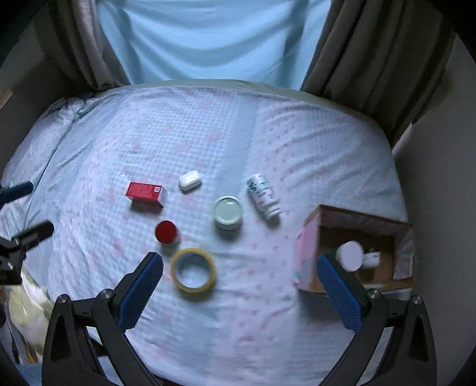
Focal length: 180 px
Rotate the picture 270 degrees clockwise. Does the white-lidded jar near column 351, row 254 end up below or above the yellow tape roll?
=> Above
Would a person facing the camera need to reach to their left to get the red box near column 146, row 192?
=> No
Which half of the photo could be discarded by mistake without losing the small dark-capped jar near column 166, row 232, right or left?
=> Right
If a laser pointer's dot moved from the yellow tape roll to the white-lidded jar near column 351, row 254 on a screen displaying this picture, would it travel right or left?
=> Right
